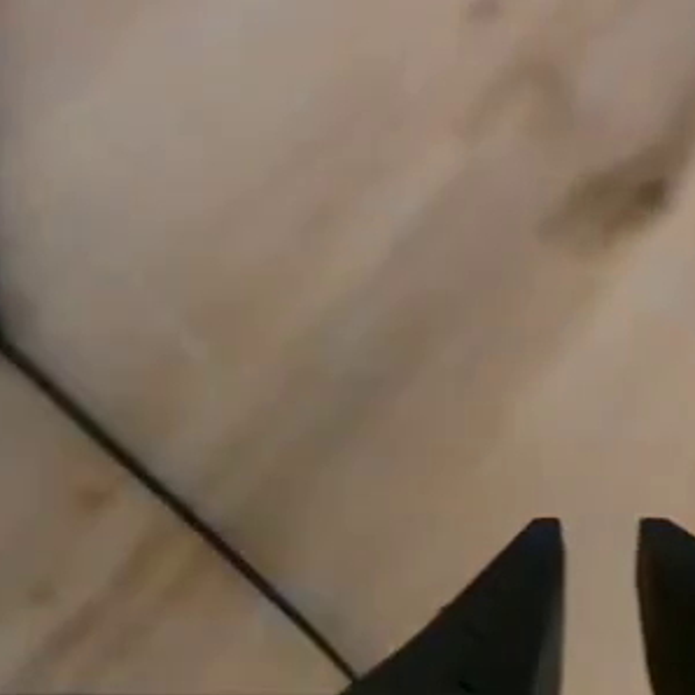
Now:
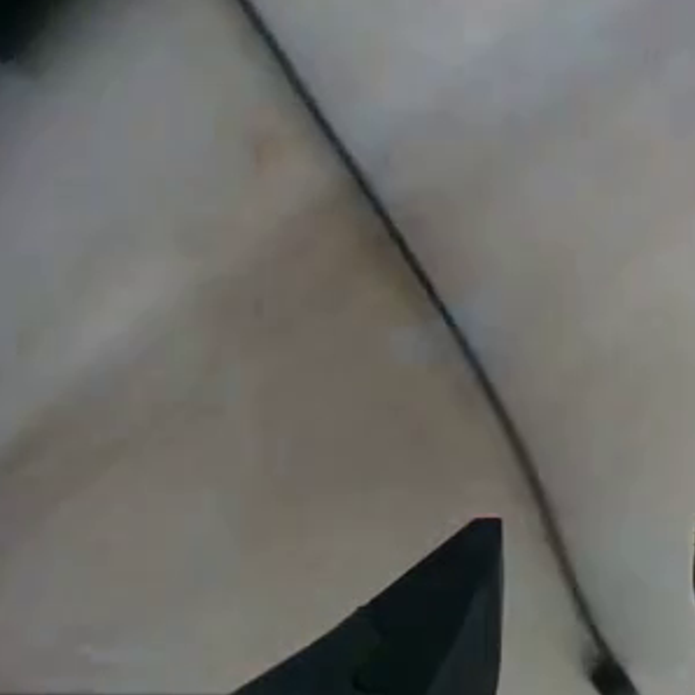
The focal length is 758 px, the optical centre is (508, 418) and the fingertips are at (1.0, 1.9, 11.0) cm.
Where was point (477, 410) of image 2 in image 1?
[316, 662]
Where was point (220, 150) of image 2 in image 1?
[49, 511]
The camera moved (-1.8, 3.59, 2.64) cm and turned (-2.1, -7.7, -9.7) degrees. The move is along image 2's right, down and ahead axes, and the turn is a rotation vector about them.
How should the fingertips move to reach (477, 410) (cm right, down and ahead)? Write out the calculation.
In image 1: (316, 662)
Lens distortion: small
Corrected for the turn = (316, 662) rotated by (2.1, 7.7, 9.7) degrees = (388, 600)
Disparity in y = 600 - 410 = 190 px
Pixels from centre = 600 - 418 = 182 px
Depth = (focal length * move down - pixels from centre * move ahead) / disparity = (758 * 3.59 - 182 * 2.64) / 190 = (2721.22 - 480.48) / 190 = 2240.74 / 190 = 11.8 cm
Right of the camera = (x - centre x) * depth / focal length = (477 - 508) * 11.8 / 758 = -0.5 cm
Down from the camera = (y - centre y) * depth / focal length = (410 - 418) * 11.8 / 758 = -0.1 cm
From the fingertips = (right, down, depth) - fingertips = (-0.5, -0.1, 11.8) - (1.0, 1.9, 11.0) = (-1.5, -2.0, 0.8) cm
Between the fingers? maybe
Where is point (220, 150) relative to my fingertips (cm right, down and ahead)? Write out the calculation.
In image 1: (49, 511)
Lens distortion: small
Corrected for the turn = (49, 511) rotated by (2.1, 7.7, 9.7) degrees = (173, 413)
Disparity in y = 413 - 150 = 263 px
Pixels from centre = 413 - 418 = -5 px
Depth = (focal length * move down - pixels from centre * move ahead) / disparity = (758 * 3.59 - (-5) * 2.64) / 263 = (2721.22 - (-13.2)) / 263 = 2734.42 / 263 = 10.4 cm
Right of the camera = (x - centre x) * depth / focal length = (220 - 508) * 10.4 / 758 = -4.0 cm
Down from the camera = (y - centre y) * depth / focal length = (150 - 418) * 10.4 / 758 = -3.7 cm
From the fingertips = (right, down, depth) - fingertips = (-4.0, -3.7, 10.4) - (1.0, 1.9, 11.0) = (-5.0, -5.6, -0.6) cm
Between the fingers? no
